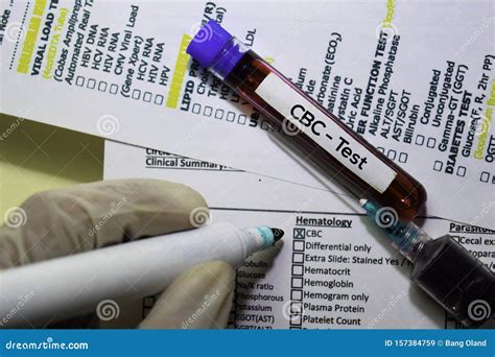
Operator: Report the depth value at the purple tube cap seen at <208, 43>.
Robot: Around 235 millimeters
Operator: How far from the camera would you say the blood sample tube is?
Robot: Around 233 millimeters
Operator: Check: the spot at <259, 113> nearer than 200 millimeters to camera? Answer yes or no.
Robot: No
